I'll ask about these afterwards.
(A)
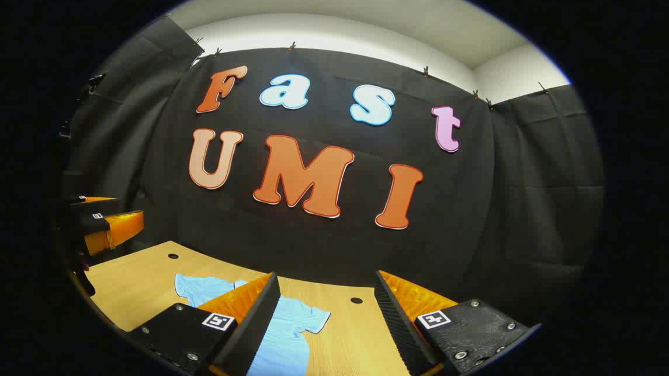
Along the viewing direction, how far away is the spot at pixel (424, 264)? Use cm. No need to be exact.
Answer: That's 76 centimetres.
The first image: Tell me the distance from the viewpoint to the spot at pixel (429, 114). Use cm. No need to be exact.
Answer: 79 centimetres.
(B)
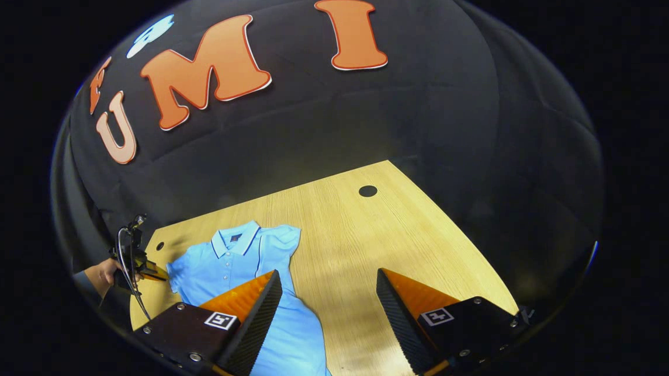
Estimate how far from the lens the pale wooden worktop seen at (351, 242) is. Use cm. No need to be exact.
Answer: Around 37 centimetres.
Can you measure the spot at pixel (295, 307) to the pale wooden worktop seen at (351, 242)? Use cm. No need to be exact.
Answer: Roughly 19 centimetres.
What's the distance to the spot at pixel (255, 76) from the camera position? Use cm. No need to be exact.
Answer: 34 centimetres or so.
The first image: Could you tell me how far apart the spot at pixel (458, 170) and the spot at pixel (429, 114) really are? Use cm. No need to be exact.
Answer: Estimated: 35 centimetres.
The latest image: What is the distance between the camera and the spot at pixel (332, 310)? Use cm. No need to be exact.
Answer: I'd estimate 24 centimetres.
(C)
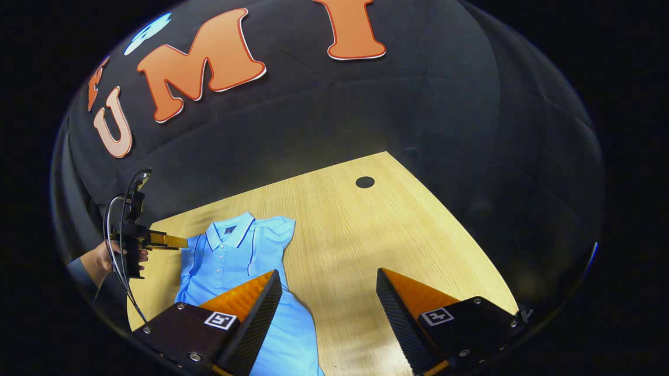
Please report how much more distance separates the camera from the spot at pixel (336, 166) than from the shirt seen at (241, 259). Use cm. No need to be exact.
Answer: Around 25 centimetres deeper.
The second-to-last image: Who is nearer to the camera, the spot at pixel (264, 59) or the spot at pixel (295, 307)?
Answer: The nearer one is the spot at pixel (295, 307).
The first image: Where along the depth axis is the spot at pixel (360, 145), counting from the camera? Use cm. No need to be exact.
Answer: Close to 74 centimetres.
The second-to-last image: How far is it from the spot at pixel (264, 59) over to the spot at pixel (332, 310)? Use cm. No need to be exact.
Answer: My estimate is 59 centimetres.
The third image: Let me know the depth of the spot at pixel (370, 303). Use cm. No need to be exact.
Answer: Looks like 23 centimetres.
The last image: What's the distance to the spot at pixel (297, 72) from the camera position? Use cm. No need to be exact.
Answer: That's 36 centimetres.
